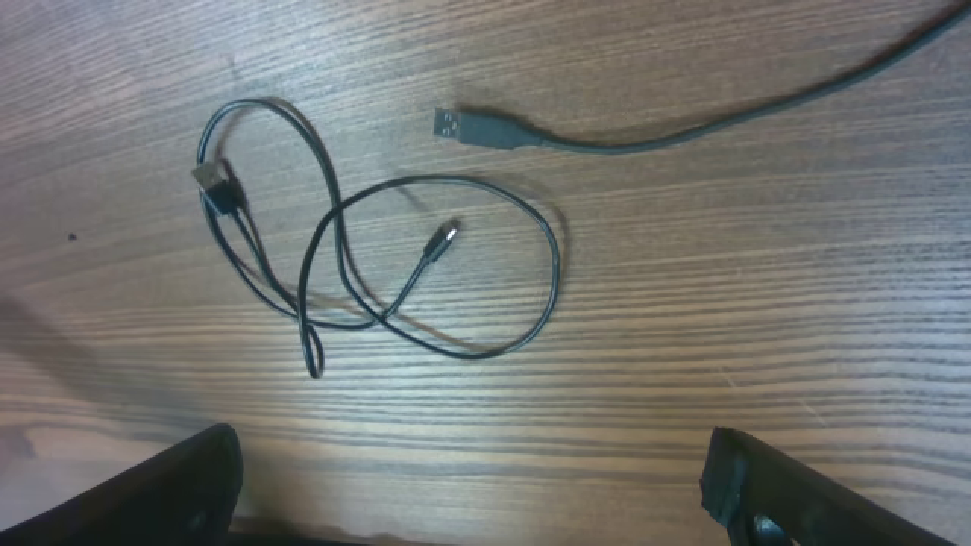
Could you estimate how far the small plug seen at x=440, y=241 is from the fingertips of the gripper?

about 17 cm

